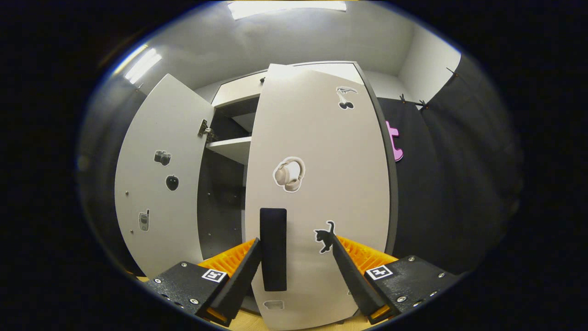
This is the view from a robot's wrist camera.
What's the spatial distance between the surface at (176,197) and the surface at (389,174)?
A) 93.2 centimetres
B) 47.6 centimetres
=> B
What's the spatial distance between the surface at (190,131) and the surface at (245,155)?
A) 40.4 centimetres
B) 20.6 centimetres
=> B
What's the spatial distance between the surface at (345,110) and the surface at (390,210)?
A) 41.9 centimetres
B) 12.6 centimetres
C) 23.0 centimetres
D) 76.5 centimetres
=> C
